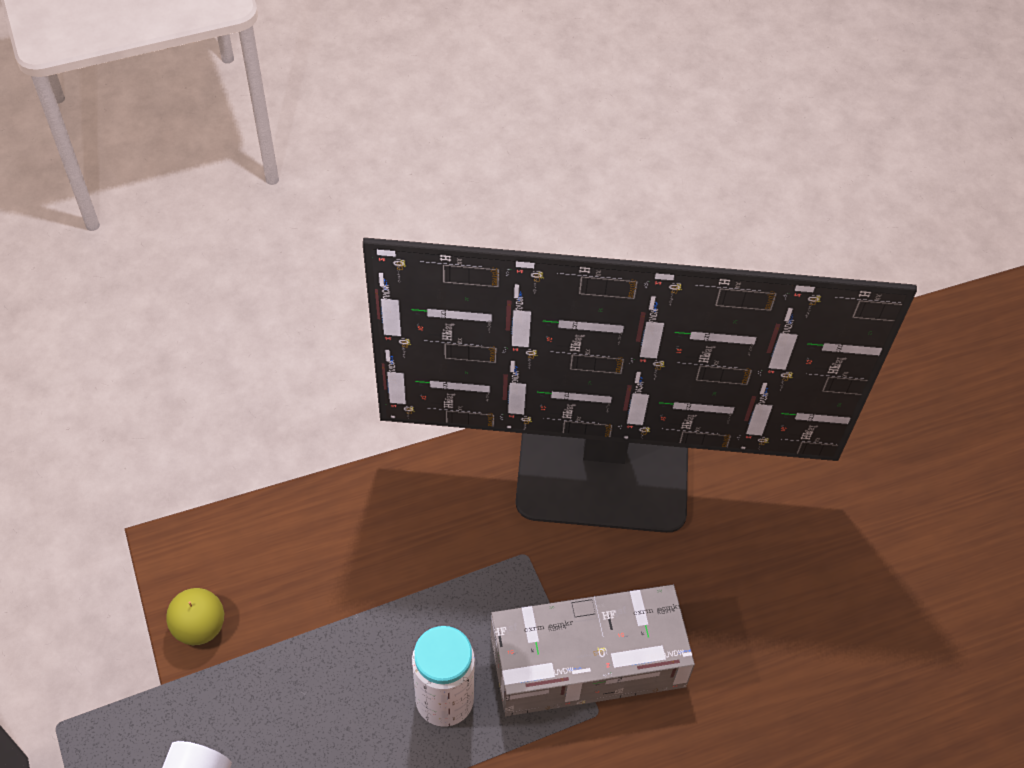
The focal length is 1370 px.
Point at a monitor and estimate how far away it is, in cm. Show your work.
Position in the image: (622, 366)
Opposite edges: (375, 373), (859, 414)
Apparent size = √((859 - 375)² + (414 - 373)²) = 486 px
True size ≈ 57.7 cm
Distance from the camera = focal length × true size / apparent size = 1370 × 57.7 / 486 = 162.7 cm
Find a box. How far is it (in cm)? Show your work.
Position in the image: (590, 650)
Opposite edges: (496, 664), (686, 634)
Apparent size = √((686 - 496)² + (664 - 634)²) = 192 px
True size ≈ 22.4 cm
Distance from the camera = focal length × true size / apparent size = 1370 × 22.4 / 192 = 159.8 cm
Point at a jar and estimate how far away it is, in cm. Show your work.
Position in the image: (443, 676)
Opposite edges: (414, 676), (473, 676)
Apparent size = 473 - 414 = 59 px
True size ≈ 6.4 cm
Distance from the camera = focal length × true size / apparent size = 1370 × 6.4 / 59 = 148.6 cm
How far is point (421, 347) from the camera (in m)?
1.58
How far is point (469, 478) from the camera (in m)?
1.78
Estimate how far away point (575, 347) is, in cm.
155.2
